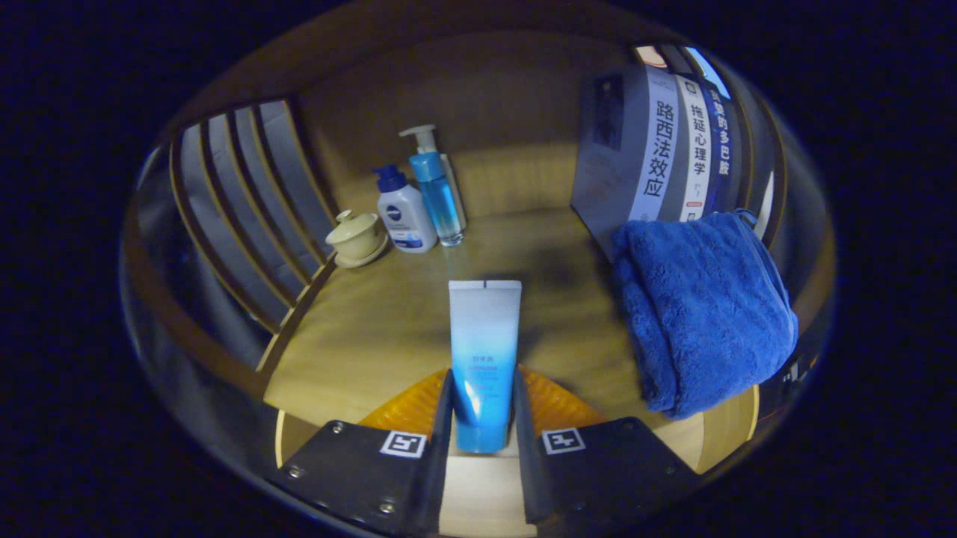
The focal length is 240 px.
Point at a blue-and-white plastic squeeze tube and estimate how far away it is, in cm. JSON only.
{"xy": [484, 359], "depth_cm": 12.8}
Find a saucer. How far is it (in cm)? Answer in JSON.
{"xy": [352, 264], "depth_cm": 31.1}
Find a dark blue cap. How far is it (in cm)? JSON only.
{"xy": [392, 182], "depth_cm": 25.0}
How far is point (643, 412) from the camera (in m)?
0.12
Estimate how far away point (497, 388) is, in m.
0.13
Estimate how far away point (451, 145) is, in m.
0.29
